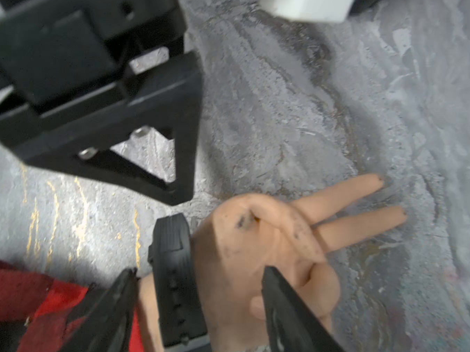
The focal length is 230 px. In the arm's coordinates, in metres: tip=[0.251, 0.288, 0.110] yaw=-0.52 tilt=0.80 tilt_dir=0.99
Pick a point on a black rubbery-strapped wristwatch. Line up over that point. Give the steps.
Black rubbery-strapped wristwatch: at (184, 336)
Where the gripper would land: (197, 267)
Error right in the picture ≈ -0.006 m
Error up in the picture ≈ -0.025 m
Picture right, in the arm's axes = (cos(yaw), sin(yaw)) = (cos(-0.52), sin(-0.52)) = (0.868, -0.497)
Picture up, in the arm's axes = (-sin(yaw), cos(yaw)) = (0.497, 0.868)
Move = error right × picture right + error up × picture up = -0.006 × (0.868, -0.497) + (-0.025) × (0.497, 0.868) = (-0.018, -0.019) m
Target = tip + move = (0.251, 0.288) + (-0.018, -0.019) = (0.233, 0.269) m
Length of the move = √((-0.018)² + (-0.019)²) = 0.026 m
Lined up to begin with (within 0.02 m)? 0.026 ≥ 0.02, so no
